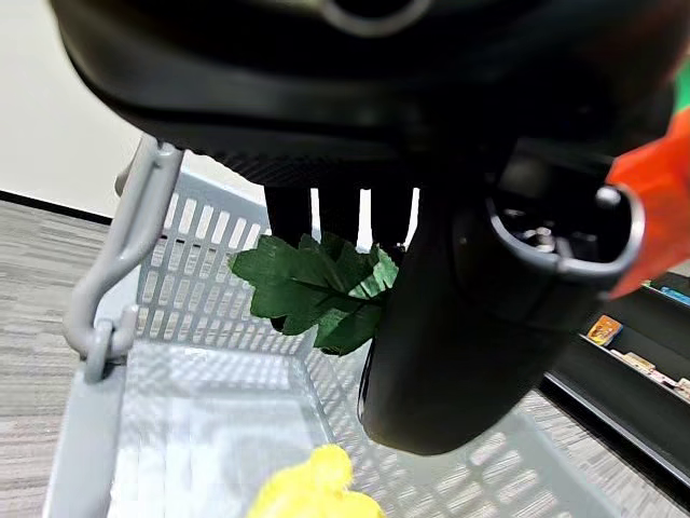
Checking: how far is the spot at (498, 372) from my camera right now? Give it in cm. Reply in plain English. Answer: The distance from the camera to the spot at (498, 372) is 6.6 centimetres.
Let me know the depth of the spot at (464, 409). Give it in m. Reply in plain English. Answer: The distance between the lens and the spot at (464, 409) is 0.077 metres.
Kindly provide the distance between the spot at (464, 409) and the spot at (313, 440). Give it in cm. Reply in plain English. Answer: As the crow flies, the spot at (464, 409) to the spot at (313, 440) is 32.6 centimetres.
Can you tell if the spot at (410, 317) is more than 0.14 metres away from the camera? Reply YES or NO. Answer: NO
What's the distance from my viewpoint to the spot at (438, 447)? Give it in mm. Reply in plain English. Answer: In this image, the depth of the spot at (438, 447) is roughly 93 millimetres.
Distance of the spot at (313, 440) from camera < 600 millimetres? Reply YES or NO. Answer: YES
